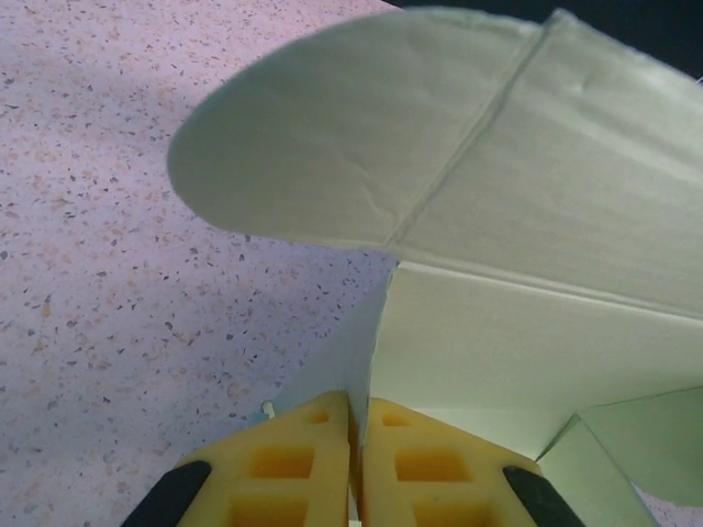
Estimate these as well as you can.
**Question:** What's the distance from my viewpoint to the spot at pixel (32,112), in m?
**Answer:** Around 0.204m

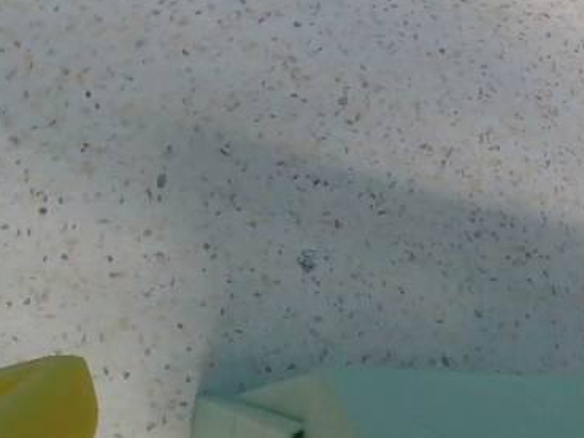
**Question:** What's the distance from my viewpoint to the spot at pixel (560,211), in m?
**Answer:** Around 0.295m

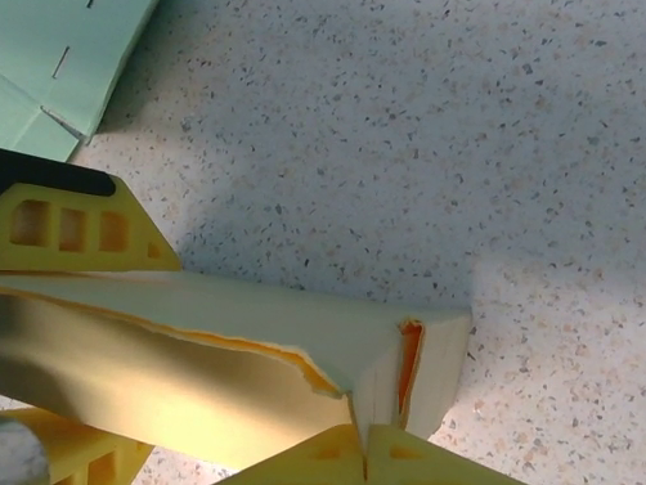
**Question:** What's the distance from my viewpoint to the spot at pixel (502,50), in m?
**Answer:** Around 0.209m

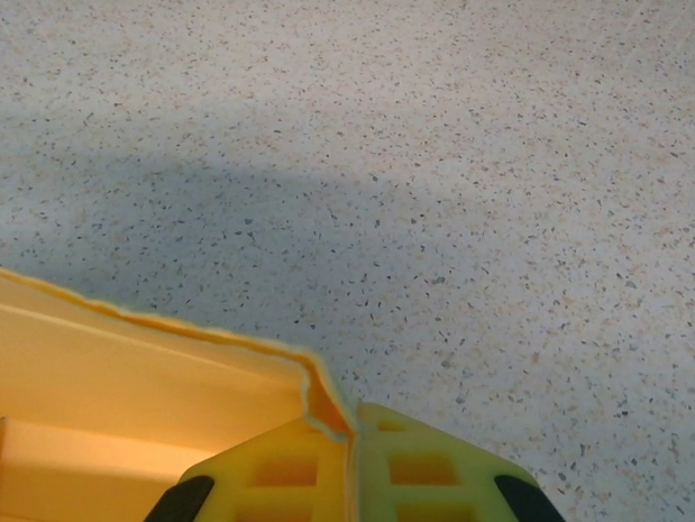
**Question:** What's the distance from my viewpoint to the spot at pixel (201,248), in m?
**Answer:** Around 0.237m

